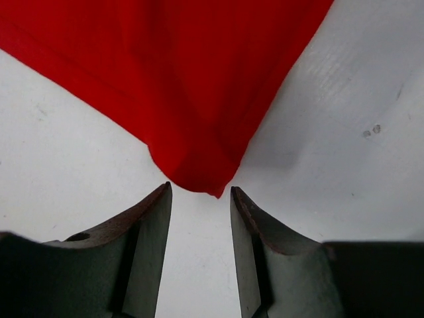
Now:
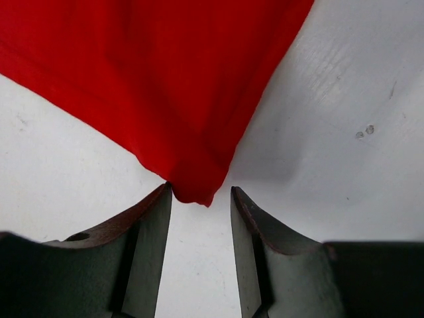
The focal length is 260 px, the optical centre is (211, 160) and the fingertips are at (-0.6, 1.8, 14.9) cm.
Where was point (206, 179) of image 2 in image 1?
[218, 172]
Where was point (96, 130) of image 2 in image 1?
[113, 121]
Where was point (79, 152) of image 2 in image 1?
[95, 142]
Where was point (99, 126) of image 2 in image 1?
[117, 119]
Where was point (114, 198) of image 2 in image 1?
[126, 189]
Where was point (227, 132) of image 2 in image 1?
[241, 128]
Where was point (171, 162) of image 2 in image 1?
[183, 156]
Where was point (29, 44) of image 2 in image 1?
[55, 37]
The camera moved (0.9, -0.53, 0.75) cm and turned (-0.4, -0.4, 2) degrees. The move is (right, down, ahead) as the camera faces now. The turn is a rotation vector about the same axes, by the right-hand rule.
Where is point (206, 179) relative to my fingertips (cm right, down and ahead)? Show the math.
In image 1: (218, 172)
Lens distortion: small
Corrected for the turn = (218, 172) rotated by (0.4, 0.4, -2) degrees = (220, 170)
Shift in x = 220 - 206 = 14 px
Pixels from centre = 220 - 211 = 9 px
Depth = (focal length * move right - pixels from centre * move ahead) / shift = (260 * 0.9 - 9 * 0.75) / 14 = (234 - 6.75) / 14 = 227.25 / 14 = 16.2 cm
Right of the camera = (x - centre x) * depth / focal length = (206 - 211) * 16.2 / 260 = -0.3 cm
Down from the camera = (y - centre y) * depth / focal length = (179 - 160) * 16.2 / 260 = 1.2 cm
From the fingertips = (right, down, depth) - fingertips = (-0.3, 1.2, 16.2) - (-0.6, 1.8, 14.9) = (0.3, -0.6, 1.3) cm
Between the fingers? maybe
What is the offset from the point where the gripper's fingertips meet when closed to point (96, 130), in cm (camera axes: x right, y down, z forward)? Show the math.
In image 1: (113, 121)
Lens distortion: small
Corrected for the turn = (113, 121) rotated by (0.4, 0.4, -2) degrees = (114, 123)
Shift in x = 114 - 96 = 18 px
Pixels from centre = 114 - 211 = -97 px
Depth = (focal length * move right - pixels from centre * move ahead) / shift = (260 * 0.9 - (-97) * 0.75) / 18 = (234 - (-72.75)) / 18 = 306.75 / 18 = 17.0 cm
Right of the camera = (x - centre x) * depth / focal length = (96 - 211) * 17.0 / 260 = -7.5 cm
Down from the camera = (y - centre y) * depth / focal length = (130 - 160) * 17.0 / 260 = -2.0 cm
From the fingertips = (right, down, depth) - fingertips = (-7.5, -2.0, 17.0) - (-0.6, 1.8, 14.9) = (-6.9, -3.8, 2.1) cm
Between the fingers? no
